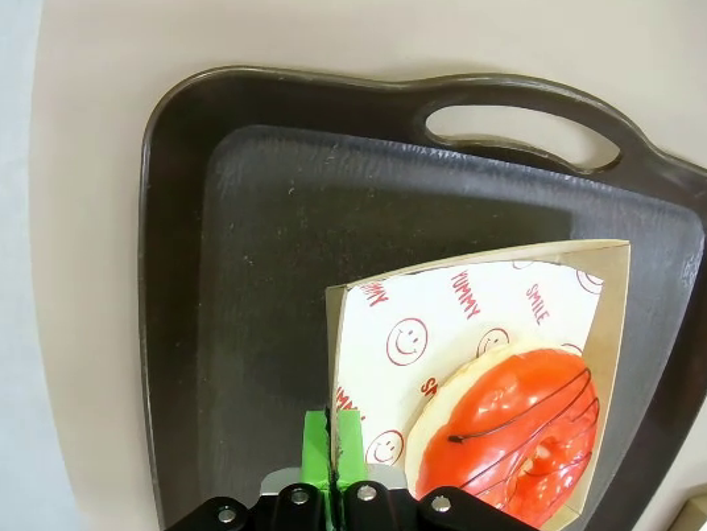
What is the depth value of the red donut at pixel <517, 427>?
15.3cm
Quick one: depth of pixel <413, 156>?
19.6cm
Quick one: depth of pixel <677, 58>?
19.3cm
